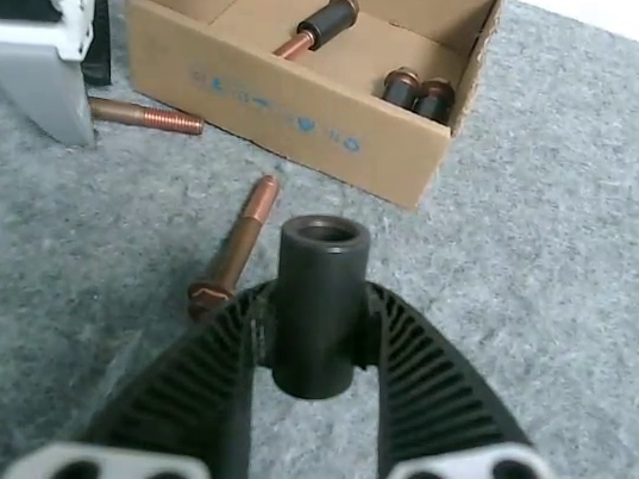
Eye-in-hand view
From where this photo was taken, how far away is the sleeve @ (314, 266) in centimeters? Answer: 11.3 centimeters
Determine the physical width of the sleeve @ (314, 266). (in centimeters) Answer: 2.0 centimeters
How long is the sleeve @ (314, 266) in centimeters? Answer: 4.2 centimeters
